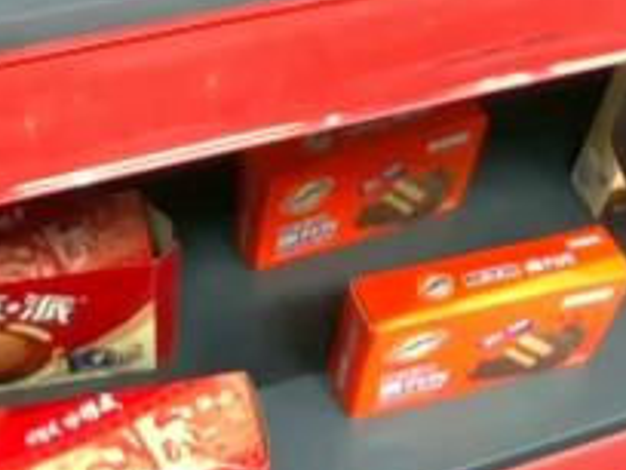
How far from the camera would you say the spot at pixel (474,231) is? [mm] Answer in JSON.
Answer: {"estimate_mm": 788}
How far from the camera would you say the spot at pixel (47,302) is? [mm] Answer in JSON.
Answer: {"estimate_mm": 595}
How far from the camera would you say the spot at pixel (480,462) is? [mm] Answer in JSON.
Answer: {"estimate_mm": 669}
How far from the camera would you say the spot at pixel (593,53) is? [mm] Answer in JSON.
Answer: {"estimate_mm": 341}
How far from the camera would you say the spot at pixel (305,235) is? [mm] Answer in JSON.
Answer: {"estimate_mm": 734}
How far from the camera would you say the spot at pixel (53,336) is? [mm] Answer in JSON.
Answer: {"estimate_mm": 620}
